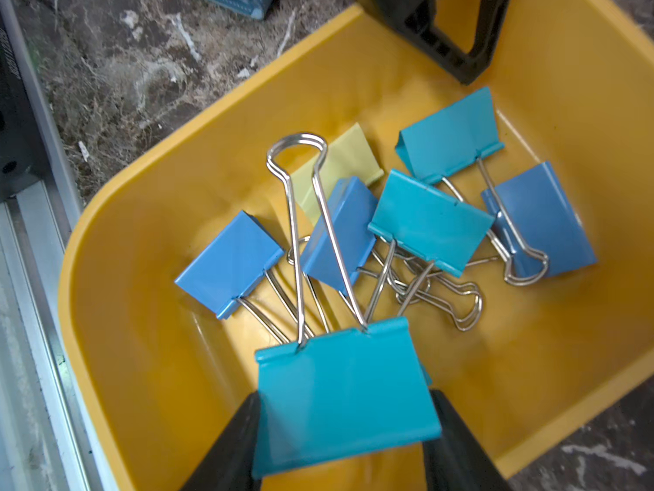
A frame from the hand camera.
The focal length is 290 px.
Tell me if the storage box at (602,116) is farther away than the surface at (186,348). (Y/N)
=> N
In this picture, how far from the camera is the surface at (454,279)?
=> About 16.1 centimeters
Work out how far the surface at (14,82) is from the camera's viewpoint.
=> About 22.0 centimeters
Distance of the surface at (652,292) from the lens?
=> About 10.9 centimeters
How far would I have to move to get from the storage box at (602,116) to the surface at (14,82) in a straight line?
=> About 36.6 centimeters
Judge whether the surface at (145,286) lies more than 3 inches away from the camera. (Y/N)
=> Y
